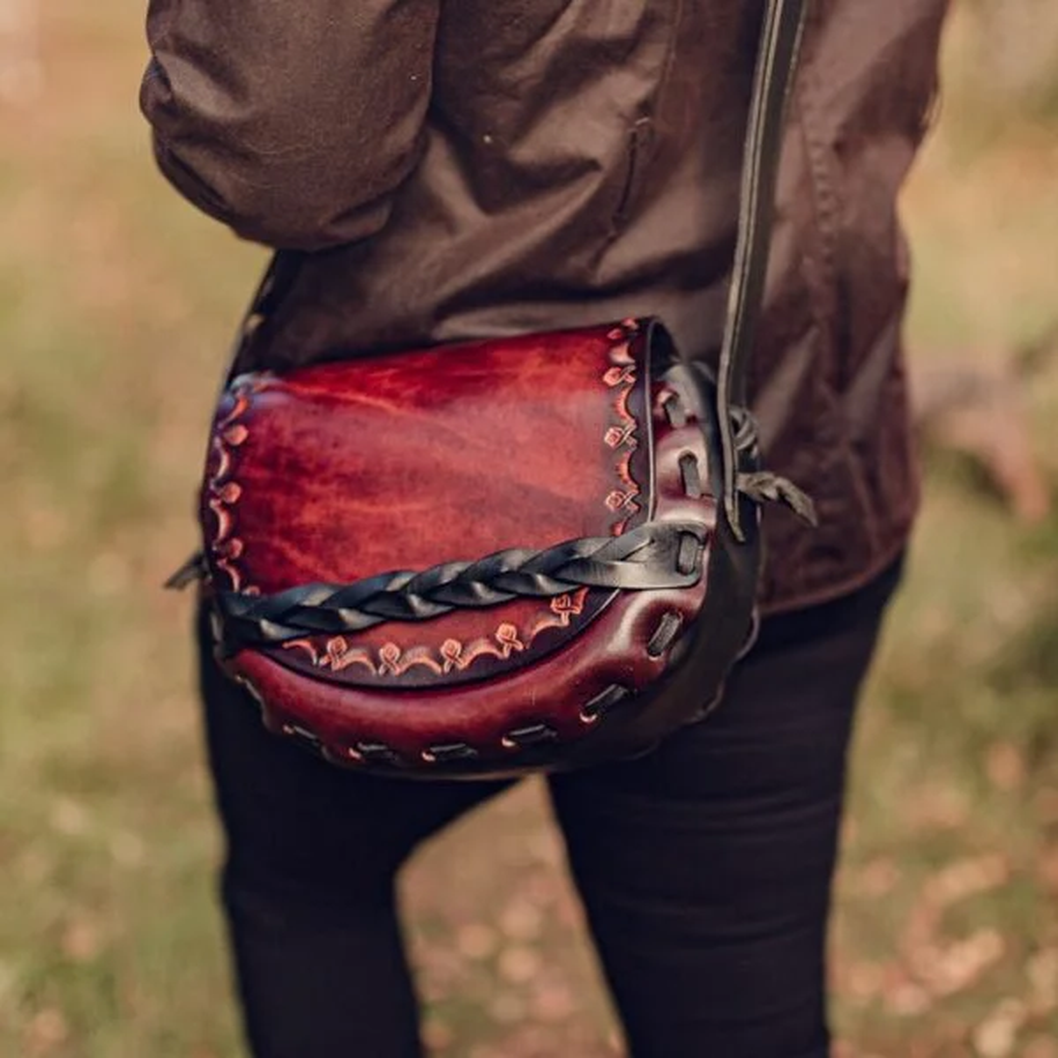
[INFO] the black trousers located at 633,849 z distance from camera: 5 ft
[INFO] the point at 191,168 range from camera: 5 ft
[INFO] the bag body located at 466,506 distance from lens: 5 ft
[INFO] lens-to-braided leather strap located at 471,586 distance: 5 ft
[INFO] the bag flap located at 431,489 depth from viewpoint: 5 ft
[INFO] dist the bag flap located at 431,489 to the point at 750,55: 1 ft
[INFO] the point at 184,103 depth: 4 ft
